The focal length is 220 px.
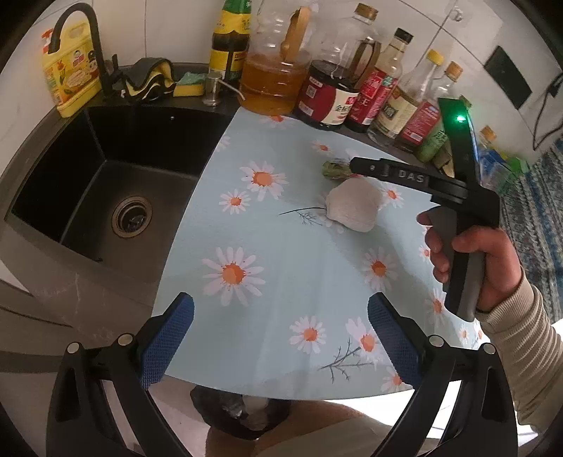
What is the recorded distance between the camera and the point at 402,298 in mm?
255

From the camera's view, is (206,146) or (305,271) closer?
(305,271)

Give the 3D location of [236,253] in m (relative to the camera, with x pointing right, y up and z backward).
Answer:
(-0.050, -0.020, -0.232)

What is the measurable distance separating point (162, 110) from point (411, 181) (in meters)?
0.425

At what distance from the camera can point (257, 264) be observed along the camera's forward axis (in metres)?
0.232

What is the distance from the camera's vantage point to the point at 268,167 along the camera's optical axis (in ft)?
0.972

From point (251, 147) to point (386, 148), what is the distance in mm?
295

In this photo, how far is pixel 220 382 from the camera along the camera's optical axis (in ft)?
0.558

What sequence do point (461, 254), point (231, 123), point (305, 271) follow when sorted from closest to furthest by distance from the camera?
point (461, 254), point (305, 271), point (231, 123)

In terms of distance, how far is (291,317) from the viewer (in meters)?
0.216

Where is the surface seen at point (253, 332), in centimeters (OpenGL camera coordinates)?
(-2.8, -9.7, -20.0)

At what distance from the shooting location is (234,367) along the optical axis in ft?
0.591

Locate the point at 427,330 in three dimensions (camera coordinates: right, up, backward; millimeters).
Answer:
(211, -139, -242)

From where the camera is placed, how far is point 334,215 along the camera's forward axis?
262 millimetres

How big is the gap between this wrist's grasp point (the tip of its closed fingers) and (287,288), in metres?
0.101

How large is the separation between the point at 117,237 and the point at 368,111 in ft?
1.936

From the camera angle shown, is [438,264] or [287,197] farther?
[287,197]

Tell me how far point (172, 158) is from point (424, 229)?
538mm

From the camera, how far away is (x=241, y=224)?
249 millimetres

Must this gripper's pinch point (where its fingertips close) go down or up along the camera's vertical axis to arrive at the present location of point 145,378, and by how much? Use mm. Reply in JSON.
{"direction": "down", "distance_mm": 19}

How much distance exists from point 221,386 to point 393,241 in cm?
29.2

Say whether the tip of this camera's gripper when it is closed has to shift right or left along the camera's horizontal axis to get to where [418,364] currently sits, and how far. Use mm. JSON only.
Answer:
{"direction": "right", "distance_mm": 52}

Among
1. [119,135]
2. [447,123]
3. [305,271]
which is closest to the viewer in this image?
[447,123]

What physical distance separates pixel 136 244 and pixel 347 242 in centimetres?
41.6

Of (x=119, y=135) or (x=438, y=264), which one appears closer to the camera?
(x=438, y=264)

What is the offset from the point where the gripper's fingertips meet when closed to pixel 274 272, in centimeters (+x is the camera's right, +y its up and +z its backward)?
(-0.8, -0.6, -10.3)

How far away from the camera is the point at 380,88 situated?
0.974 feet
